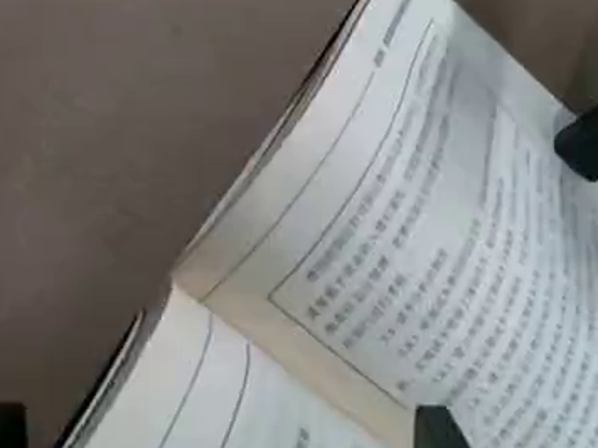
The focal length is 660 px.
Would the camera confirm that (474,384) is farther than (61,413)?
Yes

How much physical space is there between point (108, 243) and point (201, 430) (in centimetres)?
6.1

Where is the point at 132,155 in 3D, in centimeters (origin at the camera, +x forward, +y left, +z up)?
(18.3, 4.8, 2.0)

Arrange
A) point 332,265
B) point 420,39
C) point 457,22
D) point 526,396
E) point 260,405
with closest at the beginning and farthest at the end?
point 260,405 → point 332,265 → point 526,396 → point 420,39 → point 457,22

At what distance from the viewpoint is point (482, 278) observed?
7.62 inches

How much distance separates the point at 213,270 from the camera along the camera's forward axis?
170 mm

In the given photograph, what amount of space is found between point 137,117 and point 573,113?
0.193 meters

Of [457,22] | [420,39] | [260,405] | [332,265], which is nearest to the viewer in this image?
[260,405]

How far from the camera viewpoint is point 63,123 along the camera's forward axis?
0.176 m

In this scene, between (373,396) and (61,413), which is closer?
(61,413)

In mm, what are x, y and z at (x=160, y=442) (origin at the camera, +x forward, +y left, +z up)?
(131, 28, -44)

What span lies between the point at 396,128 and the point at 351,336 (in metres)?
0.061

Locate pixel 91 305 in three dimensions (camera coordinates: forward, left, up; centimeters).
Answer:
(16.8, 5.4, -2.1)

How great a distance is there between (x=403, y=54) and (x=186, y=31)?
2.74 inches

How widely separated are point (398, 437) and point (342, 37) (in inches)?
4.71

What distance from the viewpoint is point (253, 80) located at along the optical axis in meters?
0.210

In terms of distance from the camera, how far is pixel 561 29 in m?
0.297

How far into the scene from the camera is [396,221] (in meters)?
0.183

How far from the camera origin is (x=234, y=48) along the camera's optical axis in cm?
21.0

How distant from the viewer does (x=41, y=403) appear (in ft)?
0.512

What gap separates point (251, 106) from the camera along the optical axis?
0.207 meters

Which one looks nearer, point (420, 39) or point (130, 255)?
point (130, 255)

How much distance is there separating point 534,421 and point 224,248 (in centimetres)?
10.5
